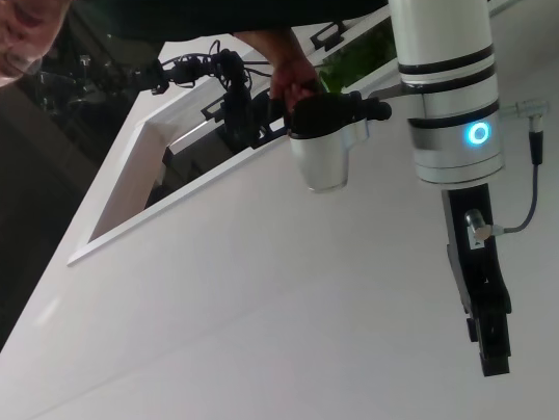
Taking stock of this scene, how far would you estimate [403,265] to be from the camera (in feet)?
1.909

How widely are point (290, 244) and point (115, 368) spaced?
26.2 centimetres

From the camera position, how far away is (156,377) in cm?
69.5

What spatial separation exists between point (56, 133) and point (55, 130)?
0.62 inches

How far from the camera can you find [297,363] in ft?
1.885

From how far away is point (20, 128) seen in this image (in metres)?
2.559

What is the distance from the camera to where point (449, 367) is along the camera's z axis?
0.478 m

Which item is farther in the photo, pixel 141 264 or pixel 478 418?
pixel 141 264

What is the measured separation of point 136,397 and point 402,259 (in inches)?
13.00

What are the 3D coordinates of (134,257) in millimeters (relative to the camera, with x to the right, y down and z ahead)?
(-217, 71, 945)

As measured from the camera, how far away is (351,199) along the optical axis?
0.710 metres

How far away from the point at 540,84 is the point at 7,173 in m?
2.216

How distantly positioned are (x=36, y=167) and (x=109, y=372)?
2.025 m

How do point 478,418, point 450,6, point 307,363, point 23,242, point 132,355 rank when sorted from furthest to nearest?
1. point 23,242
2. point 132,355
3. point 307,363
4. point 478,418
5. point 450,6

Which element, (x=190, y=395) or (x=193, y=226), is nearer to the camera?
(x=190, y=395)

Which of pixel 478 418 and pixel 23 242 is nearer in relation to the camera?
pixel 478 418

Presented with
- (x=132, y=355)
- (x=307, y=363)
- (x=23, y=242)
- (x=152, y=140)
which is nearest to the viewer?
(x=307, y=363)

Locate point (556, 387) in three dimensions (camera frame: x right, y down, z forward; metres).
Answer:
(0.185, 0.119, 0.429)

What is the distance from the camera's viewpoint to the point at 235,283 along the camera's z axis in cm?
73.1

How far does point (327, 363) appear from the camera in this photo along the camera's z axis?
1.817 feet

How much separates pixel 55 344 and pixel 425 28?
75.7 centimetres

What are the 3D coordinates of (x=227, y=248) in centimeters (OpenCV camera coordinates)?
(-6.6, 4.9, 79.8)

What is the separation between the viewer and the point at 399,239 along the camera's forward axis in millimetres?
611
